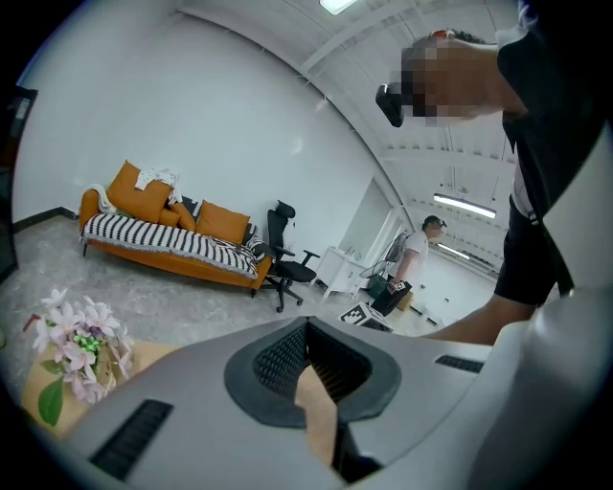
Checking the spot at pixel (359,172) against the spot at pixel (233,274), the one with less depth is the spot at pixel (233,274).
The range from the camera to the office chair at pixel (287,253) is 1.34 meters.
The spot at pixel (234,141) sits 1.25 meters from the camera.
The camera sees the spot at pixel (193,183) at a depth of 1.21 meters.
The spot at pixel (321,180) appears at a camera distance of 2.00 meters.
As far as I can tell, the spot at pixel (432,251) is 4.46 meters from the camera.
